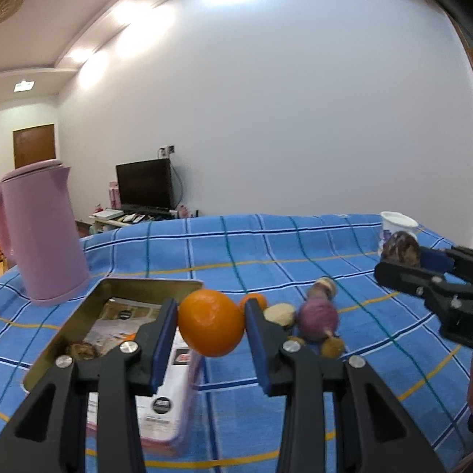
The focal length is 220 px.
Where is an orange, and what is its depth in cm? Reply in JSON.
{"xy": [211, 322], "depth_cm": 10.7}
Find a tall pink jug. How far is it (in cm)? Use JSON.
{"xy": [31, 206], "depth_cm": 24.6}
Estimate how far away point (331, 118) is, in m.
1.05
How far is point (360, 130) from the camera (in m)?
0.97
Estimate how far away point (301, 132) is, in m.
1.20
